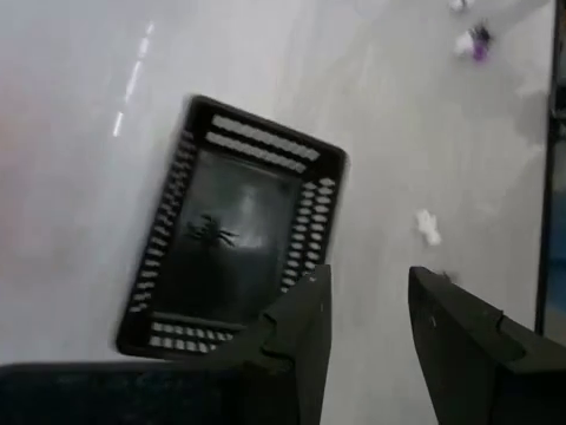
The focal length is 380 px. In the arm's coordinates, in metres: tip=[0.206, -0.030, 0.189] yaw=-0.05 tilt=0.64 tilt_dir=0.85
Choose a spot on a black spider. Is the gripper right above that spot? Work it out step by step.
Black spider: at (206, 231)
Spot straight below the gripper: (239, 275)
Error right in the picture ~ -0.025 m
Error up in the picture ~ 0.032 m
Picture right, in the arm's axes = (cos(yaw), sin(yaw)) = (cos(-0.05), sin(-0.05)) = (0.999, -0.050)
Picture up, in the arm's axes = (-sin(yaw), cos(yaw)) = (0.050, 0.999)
Move = error right * picture right + error up * picture up = -0.025 * (0.999, -0.050) + 0.032 * (0.050, 0.999) = (-0.023, 0.033) m
Target = tip + move = (0.206, -0.030) + (-0.023, 0.033) = (0.183, 0.003) m
Distance to move = sqrt((-0.023)**2 + 0.033**2) = 0.040 m
Lined up (within 0.02 m)? 0.040 >= 0.02, so no
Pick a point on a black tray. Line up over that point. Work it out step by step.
Black tray: at (237, 237)
Spot straight below the gripper: (239, 275)
Error right in the picture ~ -0.002 m
Error up in the picture ~ 0.029 m
Picture right, in the arm's axes = (cos(yaw), sin(yaw)) = (cos(-0.05), sin(-0.05)) = (0.999, -0.050)
Picture up, in the arm's axes = (-sin(yaw), cos(yaw)) = (0.050, 0.999)
Move = error right * picture right + error up * picture up = -0.002 * (0.999, -0.050) + 0.029 * (0.050, 0.999) = (-0.001, 0.029) m
Target = tip + move = (0.206, -0.030) + (-0.001, 0.029) = (0.205, -0.001) m
Distance to move = sqrt((-0.001)**2 + 0.029**2) = 0.029 m
Lined up already (within 0.02 m)? 0.029 >= 0.02, so no
